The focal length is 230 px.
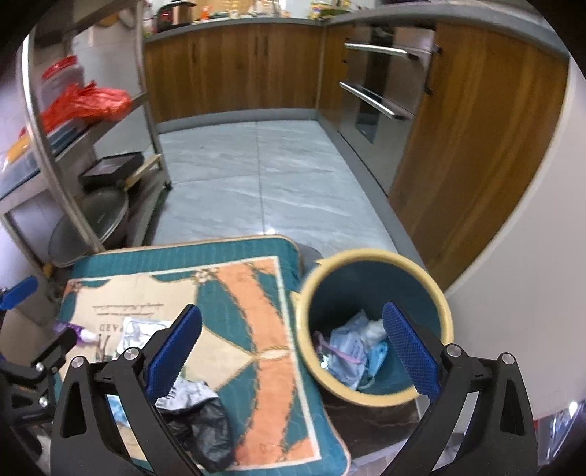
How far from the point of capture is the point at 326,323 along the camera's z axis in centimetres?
46.3

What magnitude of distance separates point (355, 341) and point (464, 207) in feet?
1.301

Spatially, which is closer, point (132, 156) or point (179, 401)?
point (179, 401)

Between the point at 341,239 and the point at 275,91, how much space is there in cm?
118.4

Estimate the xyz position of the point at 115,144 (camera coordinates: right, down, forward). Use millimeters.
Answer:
(-925, -510, 820)

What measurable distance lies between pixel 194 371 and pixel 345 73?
4.129 feet

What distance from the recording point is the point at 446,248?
1.550 feet

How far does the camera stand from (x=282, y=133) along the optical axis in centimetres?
130.9

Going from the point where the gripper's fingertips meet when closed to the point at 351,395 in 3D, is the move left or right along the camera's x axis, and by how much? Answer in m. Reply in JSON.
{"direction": "right", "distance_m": 0.070}

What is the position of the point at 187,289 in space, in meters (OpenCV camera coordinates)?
(-0.177, 0.080, 0.343)

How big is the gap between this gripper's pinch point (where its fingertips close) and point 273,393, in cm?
20.2

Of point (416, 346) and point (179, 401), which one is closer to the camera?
point (416, 346)

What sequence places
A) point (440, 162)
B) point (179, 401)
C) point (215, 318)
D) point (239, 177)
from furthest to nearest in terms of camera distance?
point (239, 177) → point (440, 162) → point (215, 318) → point (179, 401)

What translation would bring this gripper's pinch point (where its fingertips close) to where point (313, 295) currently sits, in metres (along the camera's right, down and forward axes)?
(0.029, 0.043, 0.202)

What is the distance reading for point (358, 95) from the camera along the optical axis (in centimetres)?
71.7

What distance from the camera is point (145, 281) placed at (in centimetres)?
34.3

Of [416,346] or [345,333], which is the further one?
[345,333]

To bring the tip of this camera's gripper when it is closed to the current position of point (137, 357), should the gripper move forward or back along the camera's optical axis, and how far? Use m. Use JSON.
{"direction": "back", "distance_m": 0.070}

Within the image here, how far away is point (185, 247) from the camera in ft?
1.295

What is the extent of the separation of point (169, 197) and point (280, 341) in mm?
834

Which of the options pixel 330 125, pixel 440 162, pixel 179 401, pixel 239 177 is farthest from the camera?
pixel 330 125

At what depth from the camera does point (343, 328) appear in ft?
1.544

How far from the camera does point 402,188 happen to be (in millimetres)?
645

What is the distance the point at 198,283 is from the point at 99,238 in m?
0.327

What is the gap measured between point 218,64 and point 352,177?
1.134 m

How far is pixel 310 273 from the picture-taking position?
1.140 feet

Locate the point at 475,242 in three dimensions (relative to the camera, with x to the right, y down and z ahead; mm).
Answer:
(397, 1, 376)
